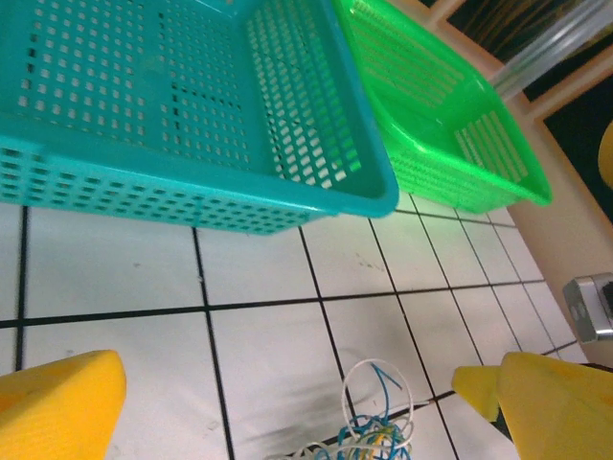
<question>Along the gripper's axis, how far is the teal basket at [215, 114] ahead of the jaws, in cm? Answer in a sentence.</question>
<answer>The gripper's remaining advance to be level with the teal basket at [215, 114] is 28.1 cm.</answer>
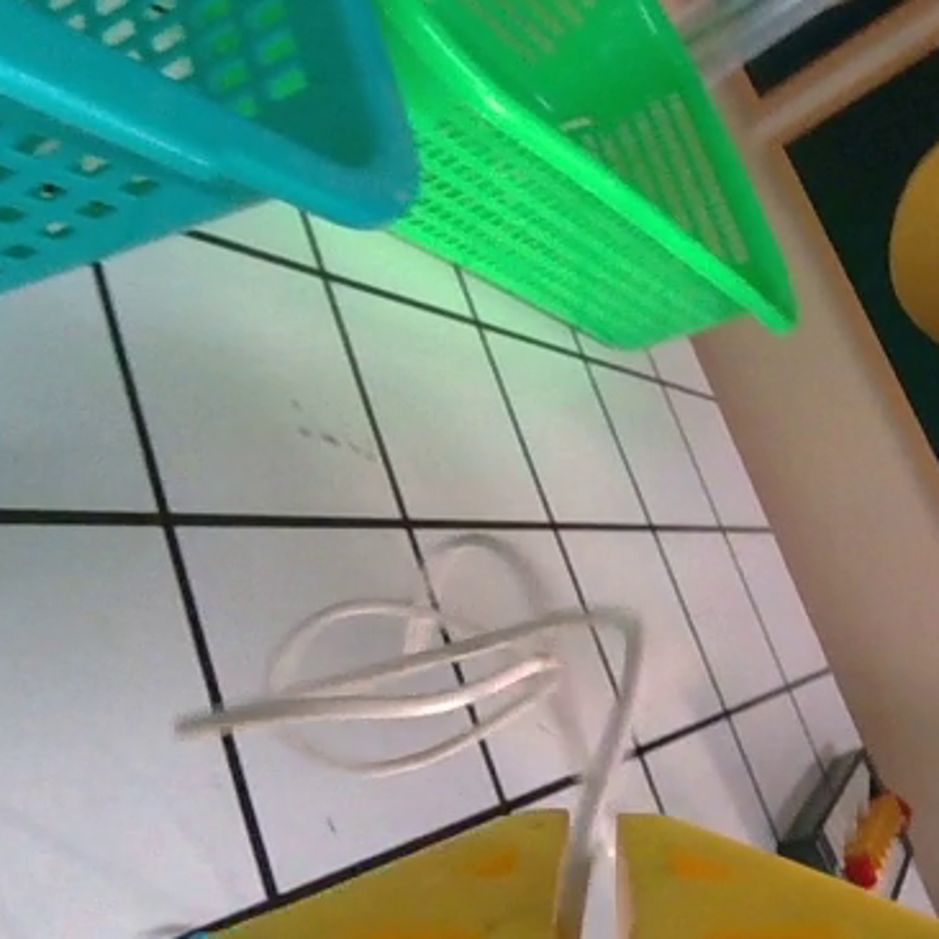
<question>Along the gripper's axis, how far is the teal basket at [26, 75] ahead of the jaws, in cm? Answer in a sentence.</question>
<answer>The gripper's remaining advance to be level with the teal basket at [26, 75] is 8.0 cm.</answer>
